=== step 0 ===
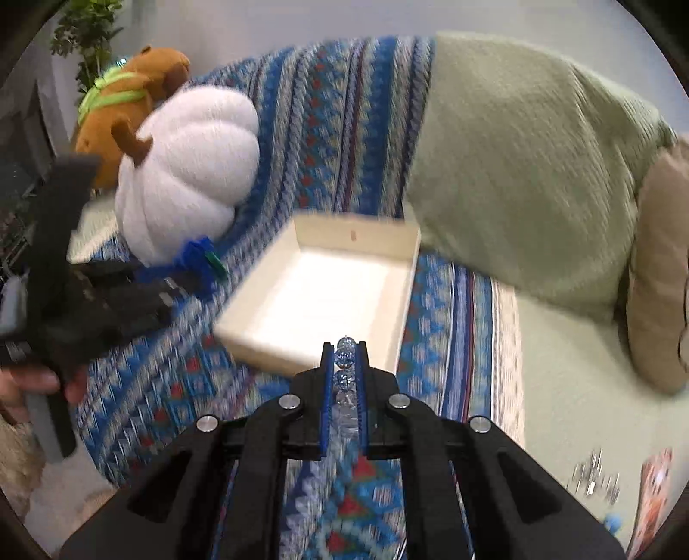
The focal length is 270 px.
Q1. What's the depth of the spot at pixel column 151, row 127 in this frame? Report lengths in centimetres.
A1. 29.8 cm.

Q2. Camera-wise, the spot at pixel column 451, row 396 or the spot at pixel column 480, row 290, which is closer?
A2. The spot at pixel column 451, row 396.

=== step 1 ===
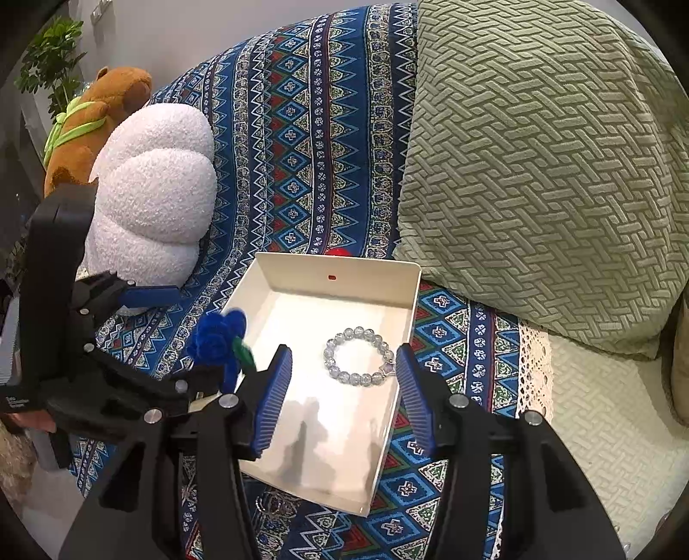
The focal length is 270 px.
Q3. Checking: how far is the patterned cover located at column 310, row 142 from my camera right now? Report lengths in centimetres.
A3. 29.5 cm.

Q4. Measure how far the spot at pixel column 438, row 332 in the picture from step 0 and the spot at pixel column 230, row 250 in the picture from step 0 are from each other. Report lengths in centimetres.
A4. 32.8 cm.

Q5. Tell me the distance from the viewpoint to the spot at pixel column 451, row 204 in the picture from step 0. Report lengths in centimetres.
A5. 29.7 cm.

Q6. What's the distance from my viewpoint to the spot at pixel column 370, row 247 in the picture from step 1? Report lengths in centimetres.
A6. 32.1 cm.

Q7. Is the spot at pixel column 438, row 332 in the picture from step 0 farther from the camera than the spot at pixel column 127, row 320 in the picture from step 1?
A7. No.

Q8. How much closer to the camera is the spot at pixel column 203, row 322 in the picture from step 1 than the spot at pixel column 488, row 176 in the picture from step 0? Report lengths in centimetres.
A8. 11.1 cm.

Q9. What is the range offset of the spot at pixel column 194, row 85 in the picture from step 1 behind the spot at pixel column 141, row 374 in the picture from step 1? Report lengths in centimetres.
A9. 19.9 cm.

